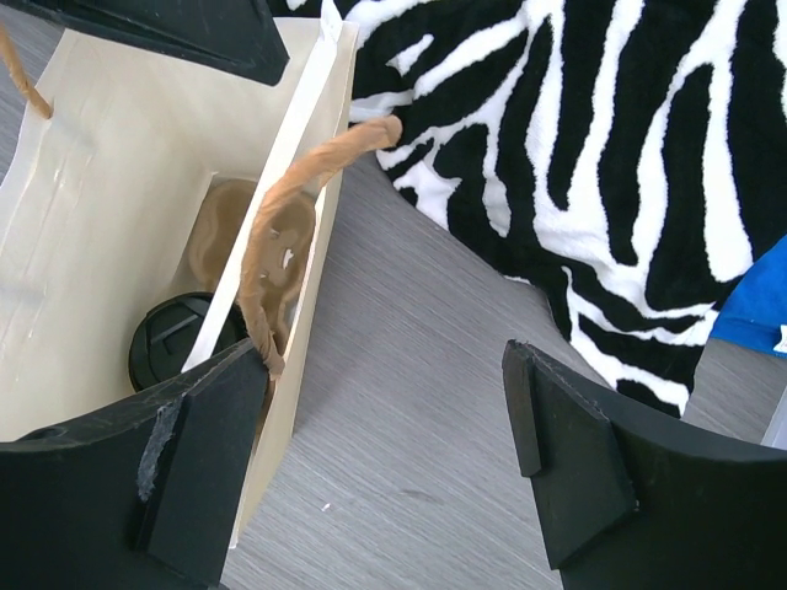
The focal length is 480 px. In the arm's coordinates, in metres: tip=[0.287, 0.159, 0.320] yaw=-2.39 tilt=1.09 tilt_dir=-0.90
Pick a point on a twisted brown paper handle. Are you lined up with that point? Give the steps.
Twisted brown paper handle: pixel (37, 103)
Where the gripper would land if it went straight down: (338, 382)
Offset right in the image ≈ -0.129 m
Offset up in the image ≈ 0.093 m
Image right, in the arm's axes = (cos(yaw), sin(yaw)) = (cos(-2.39), sin(-2.39)) = (-0.731, -0.683)
Image up, in the arm's axes = (-sin(yaw), cos(yaw)) = (0.683, -0.731)
Move = offset right · image right + offset up · image up = -0.129 · (-0.731, -0.683) + 0.093 · (0.683, -0.731) = (0.158, 0.020) m
New position = tip + move = (0.287, 0.159) + (0.158, 0.020) = (0.445, 0.179) m
Length of the move = √(0.158² + 0.020²) = 0.159 m
Lined up (within 0.02 m)? 0.159 ≥ 0.02, so no
